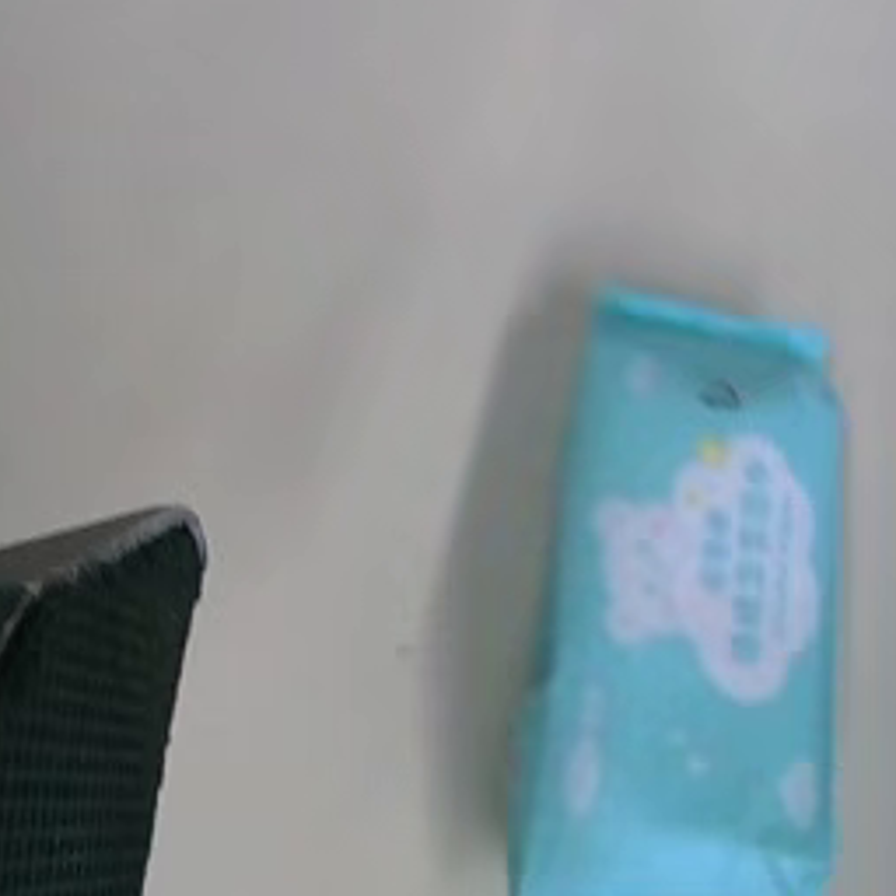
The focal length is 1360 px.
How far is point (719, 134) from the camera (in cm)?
26.3
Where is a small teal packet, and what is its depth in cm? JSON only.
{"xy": [673, 796], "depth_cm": 19.8}
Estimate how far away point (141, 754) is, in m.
0.088
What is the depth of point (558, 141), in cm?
25.5
